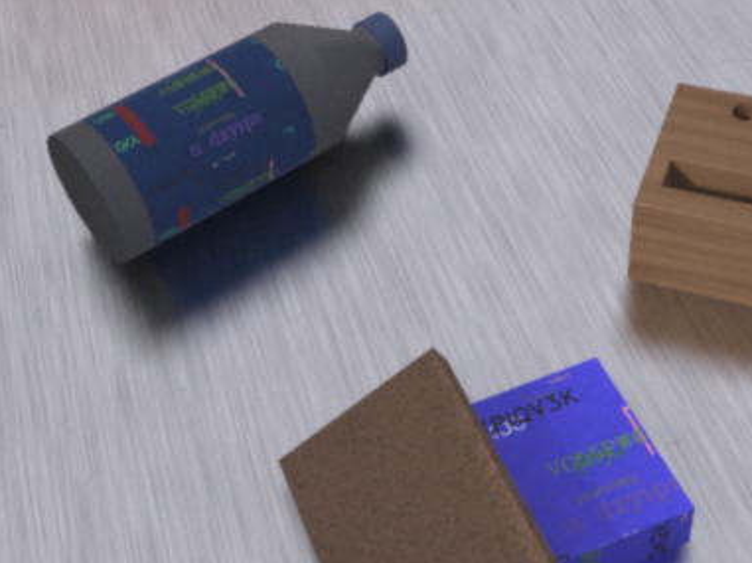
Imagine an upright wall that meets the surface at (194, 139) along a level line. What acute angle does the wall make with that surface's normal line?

45°

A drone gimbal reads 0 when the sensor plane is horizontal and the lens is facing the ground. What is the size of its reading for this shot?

43°

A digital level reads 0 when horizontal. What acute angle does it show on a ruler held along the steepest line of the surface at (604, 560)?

90°

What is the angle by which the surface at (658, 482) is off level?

0°

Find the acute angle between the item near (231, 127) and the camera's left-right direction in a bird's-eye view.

37°

